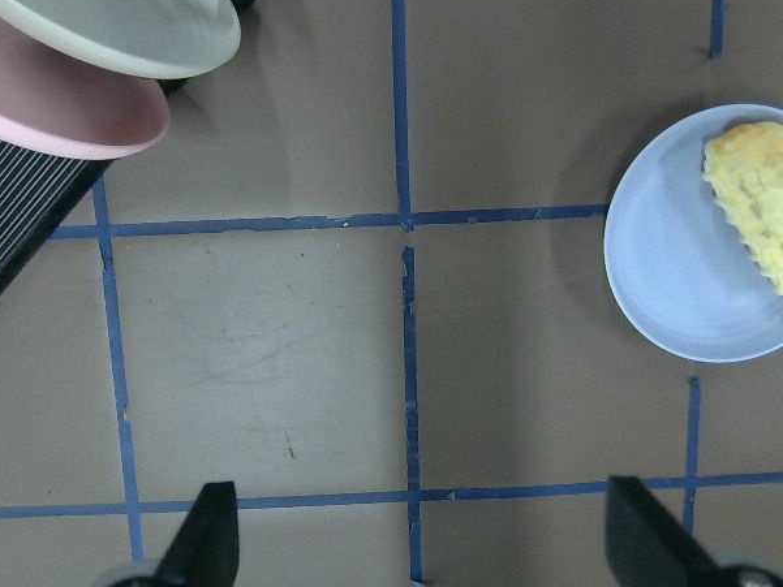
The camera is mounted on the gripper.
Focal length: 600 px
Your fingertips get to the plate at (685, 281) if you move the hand 24.2 cm right, 1.6 cm up and 33.6 cm forward.
